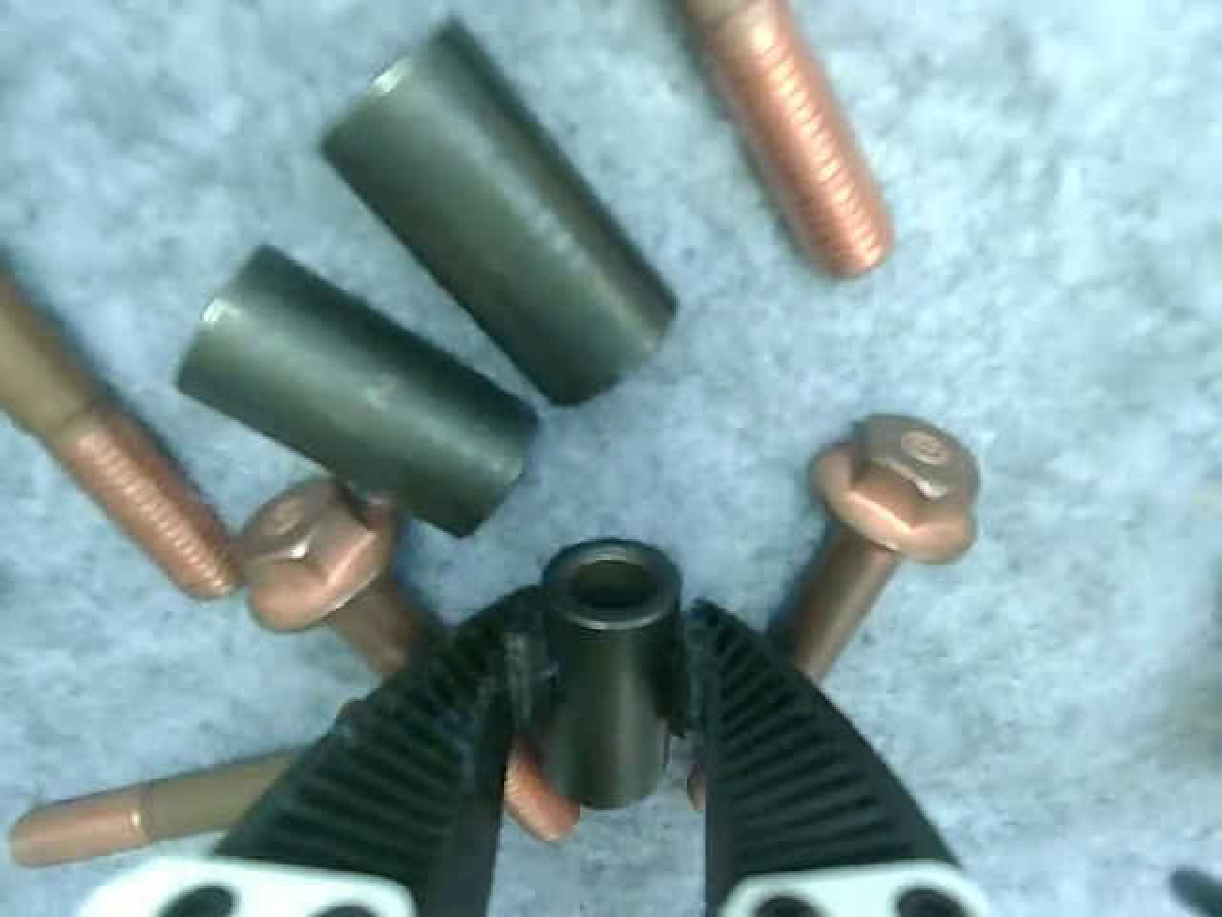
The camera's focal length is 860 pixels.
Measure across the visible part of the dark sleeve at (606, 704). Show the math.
Actual size ≈ 3.8 cm
Edge pixels: (604, 809), (611, 540)
Size in the image = sqrt((611 - 604)^2 + (809 - 540)^2) = 269 px
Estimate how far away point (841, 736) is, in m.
0.09
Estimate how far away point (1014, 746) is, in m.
0.14
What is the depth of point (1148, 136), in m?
0.09
